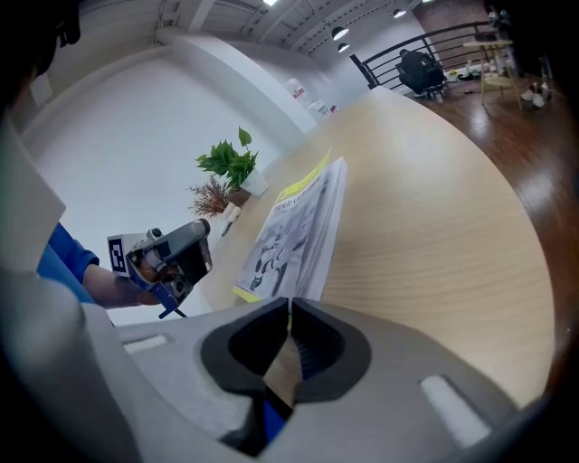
What is the distance between the camera and point (221, 193) in centimetres? Round it.
Approximately 65 cm

nearer the camera? point (358, 302) or point (338, 141)
Point (358, 302)

Can you see whether point (266, 118) or point (403, 173) is farther from the camera?
Point (266, 118)

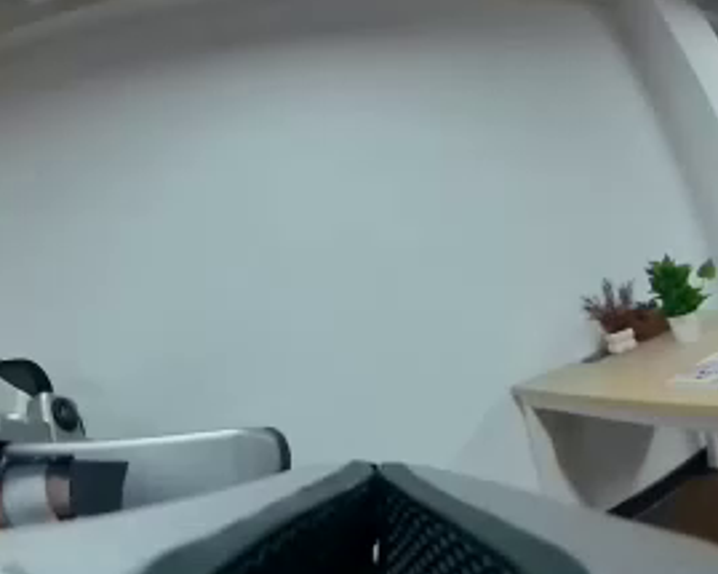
What is the distance between the camera and point (60, 126) in centimetres? Round it.
Approximately 131 cm

Can you see whether point (673, 14) or point (575, 369) is farther from the camera?
Point (673, 14)

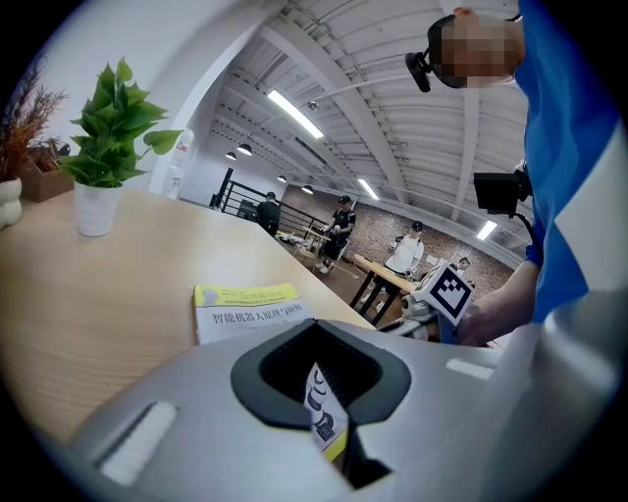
What is the distance between the camera and point (301, 309) in centimetres? Round it.
Approximately 26 cm

Can you see whether point (397, 122) or point (327, 139) is farther from the camera?
Point (327, 139)

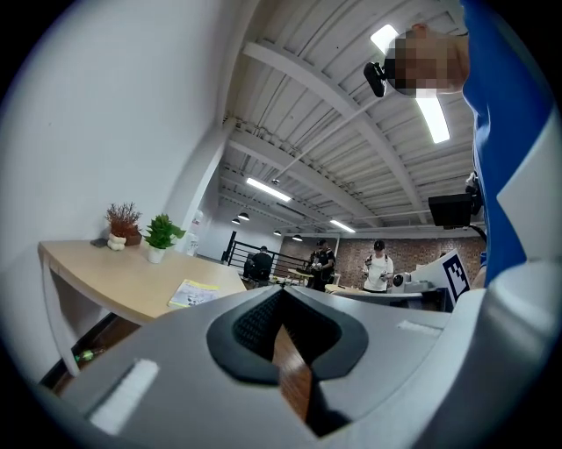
What is the distance between the camera and point (162, 169) in centimetres? Round it.
Approximately 98 cm

Can you see whether point (231, 180) or point (248, 100) is farther from the camera?
Point (231, 180)

